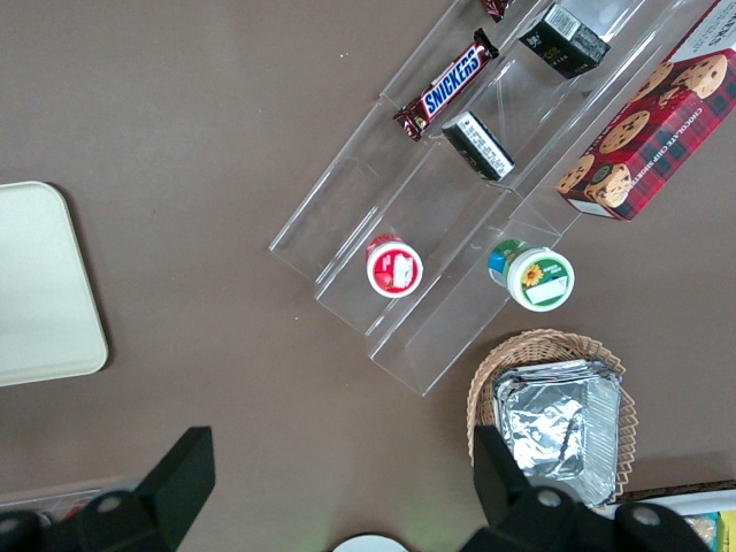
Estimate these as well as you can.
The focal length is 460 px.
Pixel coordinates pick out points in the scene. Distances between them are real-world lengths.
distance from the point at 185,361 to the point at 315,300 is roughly 198 mm
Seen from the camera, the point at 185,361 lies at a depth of 626 mm.
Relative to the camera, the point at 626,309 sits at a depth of 646 mm.
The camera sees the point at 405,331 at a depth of 620 mm.
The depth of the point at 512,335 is 646 mm.
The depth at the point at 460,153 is 446 mm.
